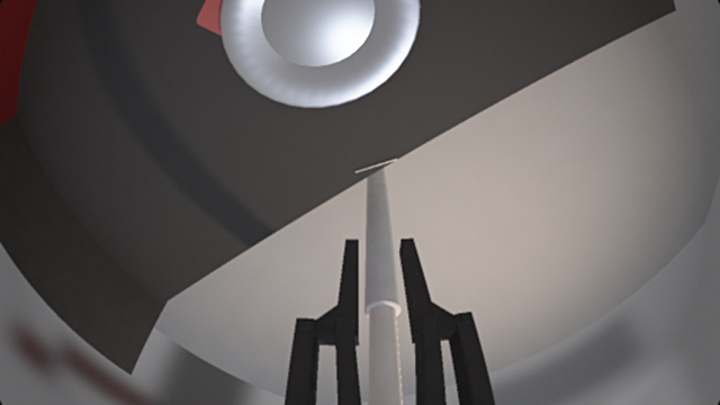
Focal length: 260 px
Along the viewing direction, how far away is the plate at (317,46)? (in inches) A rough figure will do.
Its depth is about 12 inches.

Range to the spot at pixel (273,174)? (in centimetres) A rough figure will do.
41 centimetres or so.

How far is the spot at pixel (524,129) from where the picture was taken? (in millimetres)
Roughly 1092 millimetres.

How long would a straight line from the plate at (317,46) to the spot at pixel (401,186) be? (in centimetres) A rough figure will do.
The distance is about 105 centimetres.

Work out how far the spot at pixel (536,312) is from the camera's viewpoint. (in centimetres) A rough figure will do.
Close to 205 centimetres.

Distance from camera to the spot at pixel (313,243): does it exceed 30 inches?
Yes.

